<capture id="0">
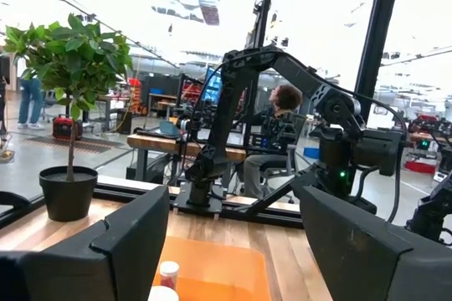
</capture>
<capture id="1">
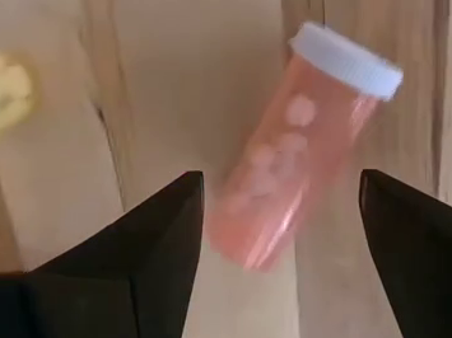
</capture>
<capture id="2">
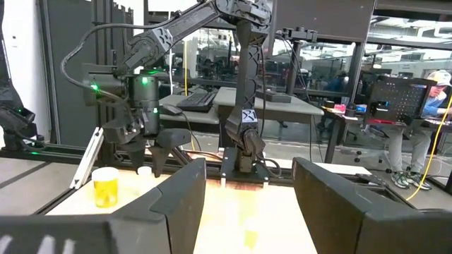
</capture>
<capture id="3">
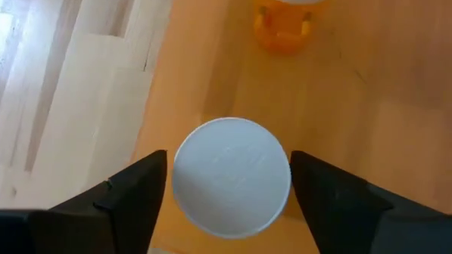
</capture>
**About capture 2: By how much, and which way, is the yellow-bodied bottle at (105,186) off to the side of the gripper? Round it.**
It's 24cm left.

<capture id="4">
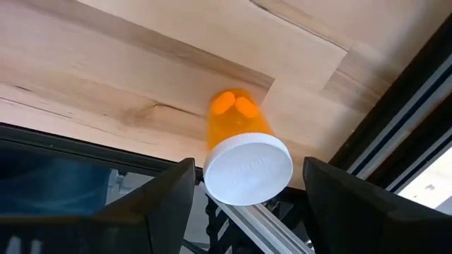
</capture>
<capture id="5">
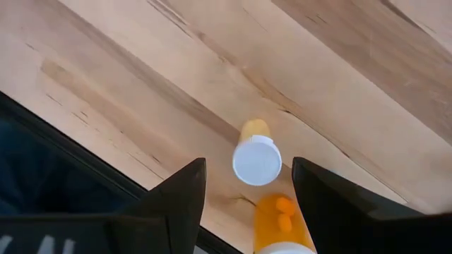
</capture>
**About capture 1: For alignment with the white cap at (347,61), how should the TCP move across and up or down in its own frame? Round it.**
1cm right and 3cm up to line up with the white cap at (347,61).

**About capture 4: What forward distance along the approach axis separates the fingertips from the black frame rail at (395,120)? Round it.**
Roughly 7cm.

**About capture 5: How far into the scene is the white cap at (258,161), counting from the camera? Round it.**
12cm, roughly.

